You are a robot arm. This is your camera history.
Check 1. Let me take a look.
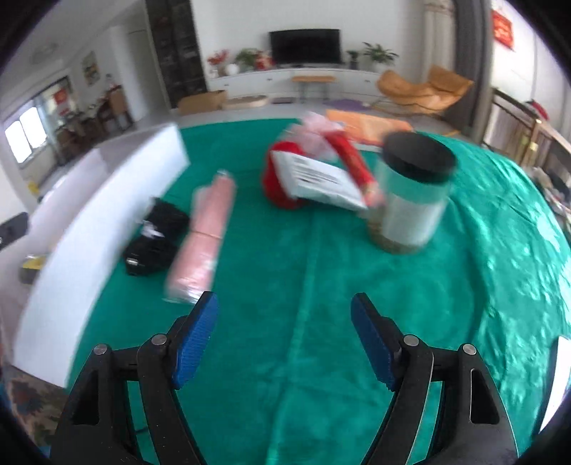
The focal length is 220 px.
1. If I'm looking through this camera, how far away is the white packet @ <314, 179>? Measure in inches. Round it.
9in
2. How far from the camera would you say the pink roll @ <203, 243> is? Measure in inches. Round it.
9in
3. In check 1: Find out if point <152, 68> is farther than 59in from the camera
yep
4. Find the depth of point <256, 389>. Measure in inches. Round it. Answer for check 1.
6in
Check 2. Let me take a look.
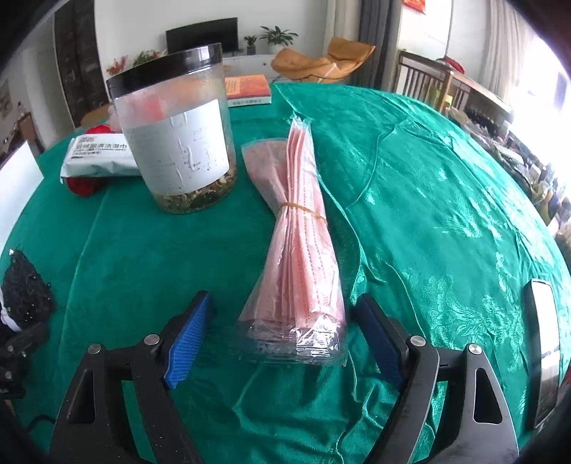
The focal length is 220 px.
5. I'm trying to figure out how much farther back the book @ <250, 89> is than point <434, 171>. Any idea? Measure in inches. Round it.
4in
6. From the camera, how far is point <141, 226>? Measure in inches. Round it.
6in
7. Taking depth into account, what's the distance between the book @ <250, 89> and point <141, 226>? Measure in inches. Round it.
12in
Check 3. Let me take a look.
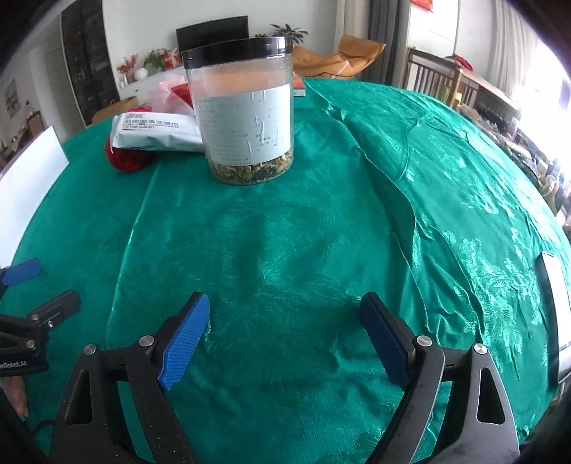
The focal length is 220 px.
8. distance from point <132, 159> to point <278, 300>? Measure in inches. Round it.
9in
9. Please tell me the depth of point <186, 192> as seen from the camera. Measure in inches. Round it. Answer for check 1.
13in
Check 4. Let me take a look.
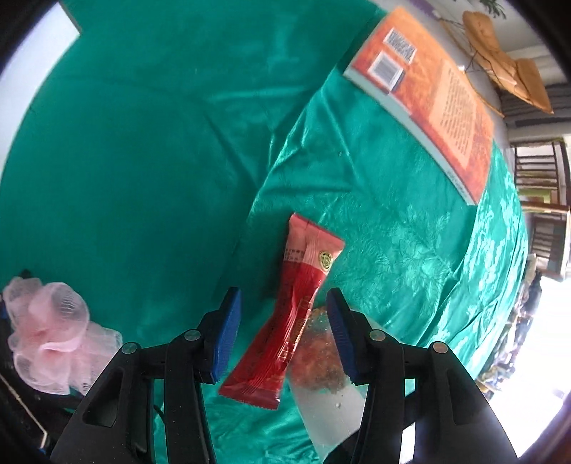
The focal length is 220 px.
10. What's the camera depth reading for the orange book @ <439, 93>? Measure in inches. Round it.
5in
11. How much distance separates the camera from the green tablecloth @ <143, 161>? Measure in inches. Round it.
5in
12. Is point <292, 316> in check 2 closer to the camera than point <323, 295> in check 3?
yep
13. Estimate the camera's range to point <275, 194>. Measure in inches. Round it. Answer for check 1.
11in
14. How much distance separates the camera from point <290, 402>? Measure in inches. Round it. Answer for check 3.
3in
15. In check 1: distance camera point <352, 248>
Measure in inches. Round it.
9in
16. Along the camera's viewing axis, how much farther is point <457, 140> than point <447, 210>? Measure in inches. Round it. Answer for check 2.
5in
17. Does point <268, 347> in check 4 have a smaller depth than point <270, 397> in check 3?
nope
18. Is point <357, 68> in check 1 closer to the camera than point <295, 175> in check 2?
nope
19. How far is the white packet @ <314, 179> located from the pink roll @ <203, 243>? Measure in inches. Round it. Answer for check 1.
5in
